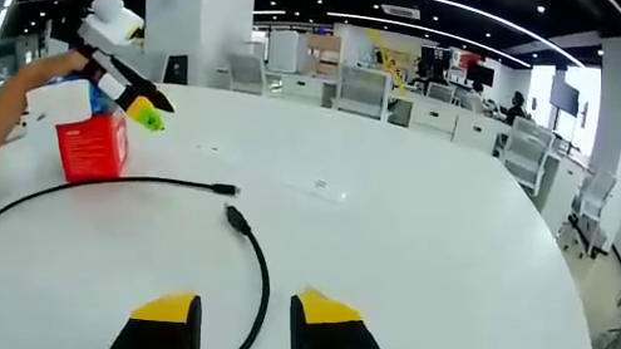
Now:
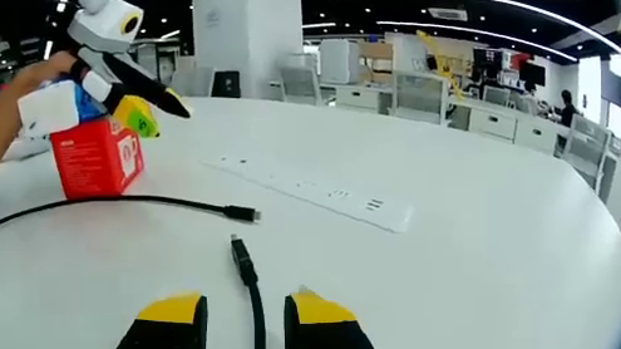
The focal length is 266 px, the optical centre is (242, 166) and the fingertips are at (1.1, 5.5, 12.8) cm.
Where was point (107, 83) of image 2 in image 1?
[120, 85]
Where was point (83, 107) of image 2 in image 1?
[93, 102]
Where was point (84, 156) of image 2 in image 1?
[88, 144]
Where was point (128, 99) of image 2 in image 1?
[141, 100]
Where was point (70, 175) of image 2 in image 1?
[73, 161]
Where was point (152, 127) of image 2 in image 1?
[159, 122]
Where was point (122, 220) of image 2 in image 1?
[121, 201]
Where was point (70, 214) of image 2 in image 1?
[72, 197]
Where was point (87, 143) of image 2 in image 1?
[92, 134]
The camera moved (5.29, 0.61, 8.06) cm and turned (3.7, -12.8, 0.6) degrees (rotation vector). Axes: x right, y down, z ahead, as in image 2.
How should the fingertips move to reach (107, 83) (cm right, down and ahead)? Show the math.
Match in image 1: (120, 85)
Lens distortion: large, but it mostly cancels out here
Without the rotation = (120, 85) rotated by (-3.7, 12.8, -0.6) degrees = (187, 109)
Parallax in x = 187 - 107 = 80 px
Pixels from centre = 187 - 242 = -55 px
Depth = (focal length × move right - pixels from centre × move ahead) / parallax = (266 × 5.29 - (-55) × 8.06) / 80 = (1407.14 - (-443.3)) / 80 = 1850.44 / 80 = 23.1 cm
Right of the camera ≈ -13.5 cm
Down from the camera ≈ -8.3 cm
Offset = (right, down, depth) - fingertips = (-13.5, -8.3, 23.1) - (1.1, 5.5, 12.8) = (-14.6, -13.8, 10.3) cm
Between the fingers? no
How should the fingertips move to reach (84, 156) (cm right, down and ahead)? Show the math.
Match in image 1: (88, 144)
Lens distortion: large, but it mostly cancels out here
Without the rotation = (88, 144) rotated by (-3.7, 12.8, -0.6) degrees = (160, 164)
Parallax in x = 160 - 84 = 76 px
Pixels from centre = 160 - 242 = -82 px
Depth = (focal length × move right - pixels from centre × move ahead) / parallax = (266 × 5.29 - (-82) × 8.06) / 76 = (1407.14 - (-660.92)) / 76 = 2068.06 / 76 = 27.2 cm
Right of the camera ≈ -18.5 cm
Down from the camera ≈ -1.2 cm
Offset = (right, down, depth) - fingertips = (-18.5, -1.2, 27.2) - (1.1, 5.5, 12.8) = (-19.6, -6.7, 14.4) cm
Between the fingers? no
